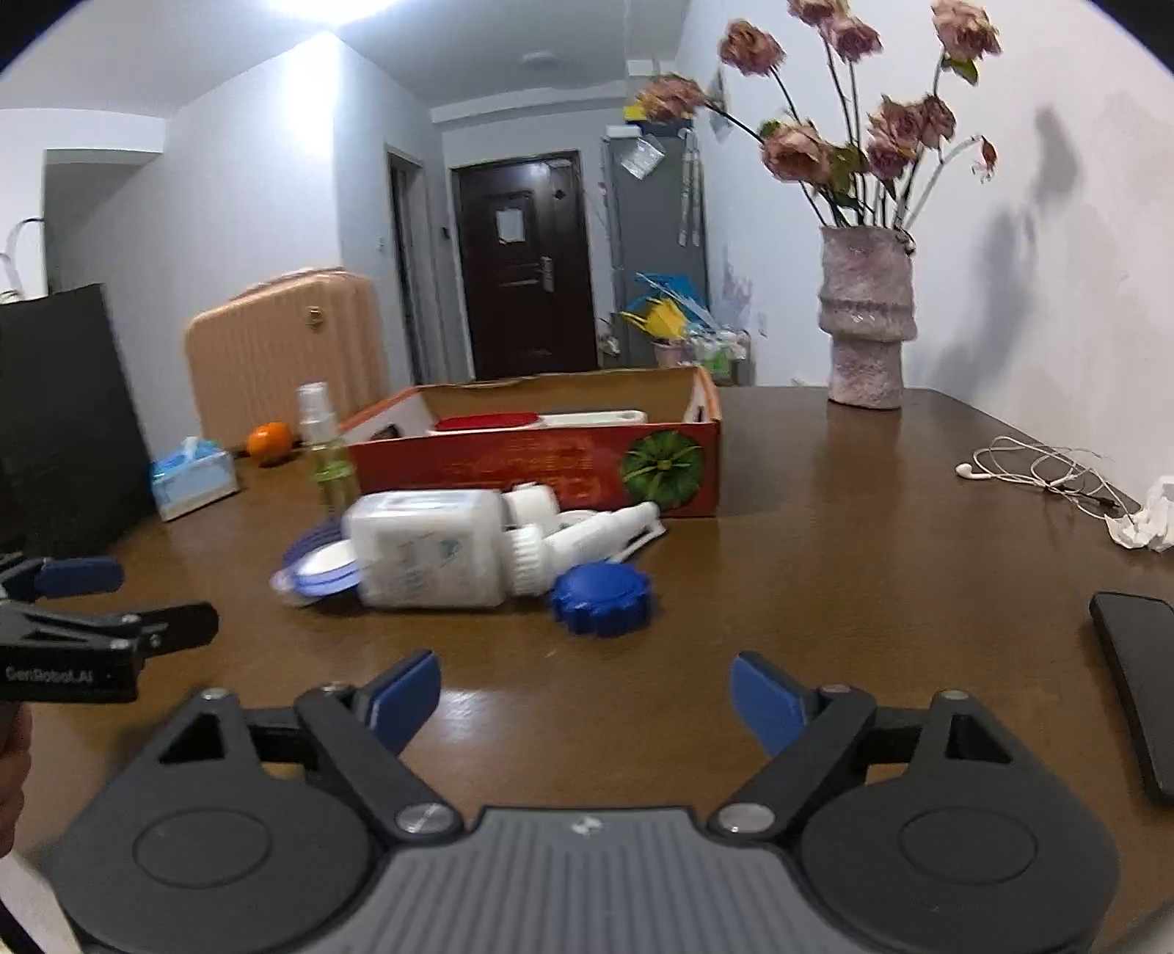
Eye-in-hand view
Query: If the green spray bottle seen at 327,456 and the white tube swapped places, on which side of the green spray bottle seen at 327,456 would the white tube then be in the image, right or left?
Result: Left.
Query: To approach the white tube from the side away from the white bottle seen at 426,551, do I come in from the left or right, in the camera view?
Result: Right.
